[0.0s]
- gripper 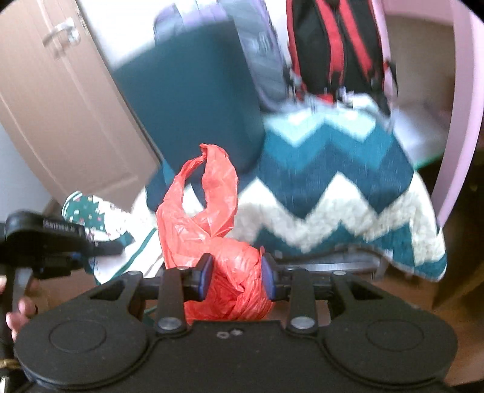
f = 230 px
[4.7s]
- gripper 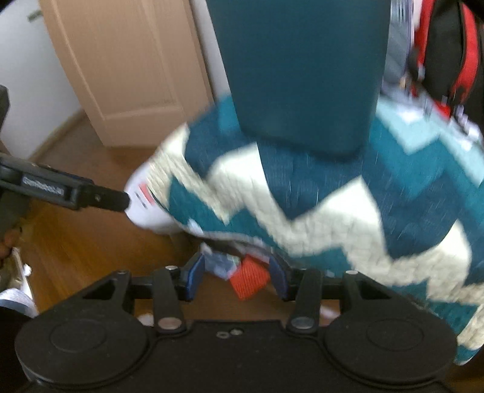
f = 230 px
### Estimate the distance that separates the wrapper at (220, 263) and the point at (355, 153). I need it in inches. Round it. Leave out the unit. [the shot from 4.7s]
17

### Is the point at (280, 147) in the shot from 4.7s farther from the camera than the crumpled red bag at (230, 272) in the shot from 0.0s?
yes

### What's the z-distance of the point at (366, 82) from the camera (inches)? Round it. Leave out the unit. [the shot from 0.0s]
19

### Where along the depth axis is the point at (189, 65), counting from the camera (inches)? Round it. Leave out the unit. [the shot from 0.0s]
11

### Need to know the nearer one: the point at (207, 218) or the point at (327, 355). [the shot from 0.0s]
point at (327, 355)

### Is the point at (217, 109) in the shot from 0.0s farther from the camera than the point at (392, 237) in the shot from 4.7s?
yes

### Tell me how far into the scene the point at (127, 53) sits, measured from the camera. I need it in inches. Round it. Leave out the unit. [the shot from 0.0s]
26

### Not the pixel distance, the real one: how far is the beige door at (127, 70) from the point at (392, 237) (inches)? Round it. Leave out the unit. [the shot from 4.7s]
39

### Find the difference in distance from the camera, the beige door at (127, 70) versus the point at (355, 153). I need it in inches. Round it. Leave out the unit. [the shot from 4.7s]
18

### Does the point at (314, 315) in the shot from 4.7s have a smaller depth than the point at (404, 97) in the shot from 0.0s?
yes

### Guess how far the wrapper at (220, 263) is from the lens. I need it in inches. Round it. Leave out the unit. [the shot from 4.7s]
23

